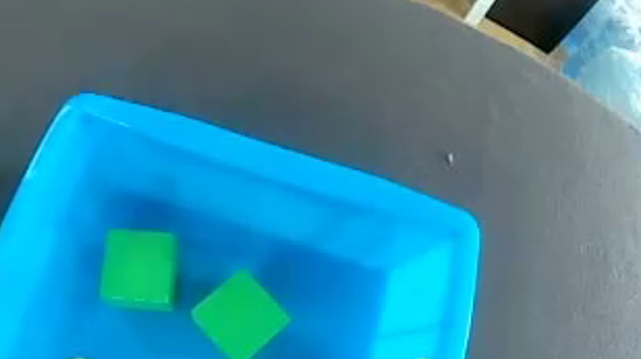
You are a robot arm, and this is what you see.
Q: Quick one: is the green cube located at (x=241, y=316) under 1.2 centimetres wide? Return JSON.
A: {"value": false}
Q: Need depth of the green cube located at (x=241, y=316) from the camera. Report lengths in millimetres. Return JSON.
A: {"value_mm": 168}
